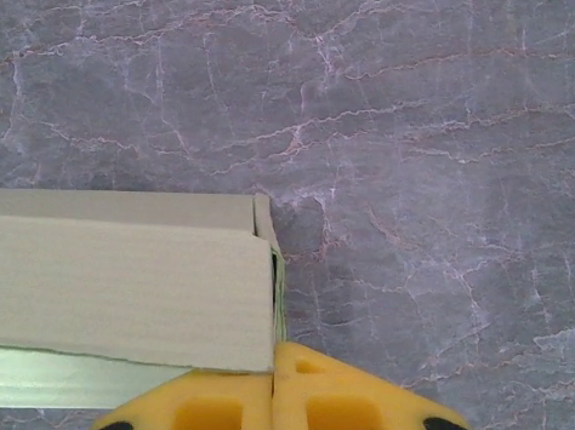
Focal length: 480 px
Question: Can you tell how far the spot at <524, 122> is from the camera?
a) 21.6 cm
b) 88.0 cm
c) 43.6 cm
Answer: a

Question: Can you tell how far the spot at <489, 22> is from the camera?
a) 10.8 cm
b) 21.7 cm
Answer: b

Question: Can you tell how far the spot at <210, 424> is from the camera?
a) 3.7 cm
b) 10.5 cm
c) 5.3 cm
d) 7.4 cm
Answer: d

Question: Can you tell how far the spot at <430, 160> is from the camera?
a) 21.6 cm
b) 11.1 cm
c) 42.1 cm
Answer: a

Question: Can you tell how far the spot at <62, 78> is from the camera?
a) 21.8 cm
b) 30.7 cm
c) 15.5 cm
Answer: a

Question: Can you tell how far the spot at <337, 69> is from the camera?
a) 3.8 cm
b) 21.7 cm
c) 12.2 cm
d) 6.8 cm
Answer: b

